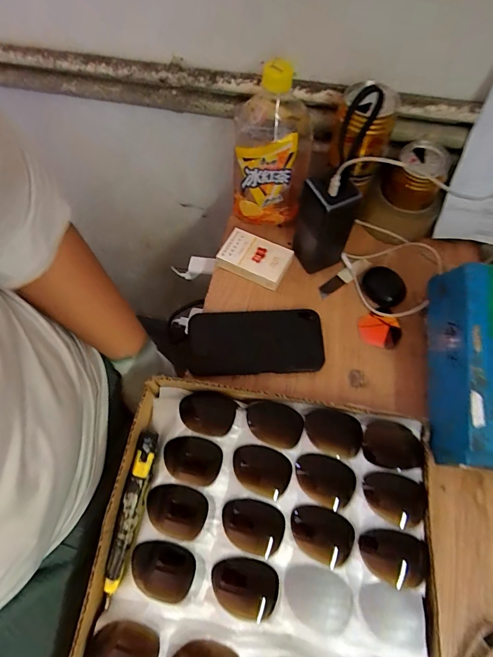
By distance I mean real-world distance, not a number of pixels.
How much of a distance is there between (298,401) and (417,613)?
0.211 m

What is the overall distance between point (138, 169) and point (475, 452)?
0.667m

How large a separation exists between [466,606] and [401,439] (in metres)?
0.165

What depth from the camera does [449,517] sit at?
1.331ft

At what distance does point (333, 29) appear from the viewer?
1.174 ft

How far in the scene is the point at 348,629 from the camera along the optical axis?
331 millimetres

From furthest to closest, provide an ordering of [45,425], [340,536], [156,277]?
1. [156,277]
2. [340,536]
3. [45,425]

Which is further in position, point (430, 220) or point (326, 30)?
point (430, 220)

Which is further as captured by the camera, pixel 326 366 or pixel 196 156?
pixel 196 156

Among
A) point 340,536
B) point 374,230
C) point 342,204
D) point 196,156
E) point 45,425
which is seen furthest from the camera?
point 196,156

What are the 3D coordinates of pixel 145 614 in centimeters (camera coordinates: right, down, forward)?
(-9.0, 25.6, 34.1)

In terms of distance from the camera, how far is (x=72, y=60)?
1.599 feet

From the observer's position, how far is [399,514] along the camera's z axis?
402 mm

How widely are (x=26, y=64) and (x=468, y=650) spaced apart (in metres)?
0.819

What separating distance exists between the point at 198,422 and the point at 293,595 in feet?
0.628

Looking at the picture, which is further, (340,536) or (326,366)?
(326,366)

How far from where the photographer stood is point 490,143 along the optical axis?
1.518 ft

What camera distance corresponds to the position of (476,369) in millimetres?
353

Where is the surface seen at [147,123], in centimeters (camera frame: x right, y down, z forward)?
(-15.9, -32.8, 62.3)

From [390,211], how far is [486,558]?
42.2 centimetres

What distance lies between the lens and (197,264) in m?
0.600

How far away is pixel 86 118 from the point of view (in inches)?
22.23

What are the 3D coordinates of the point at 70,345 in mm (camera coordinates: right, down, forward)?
(-203, 20, 446)
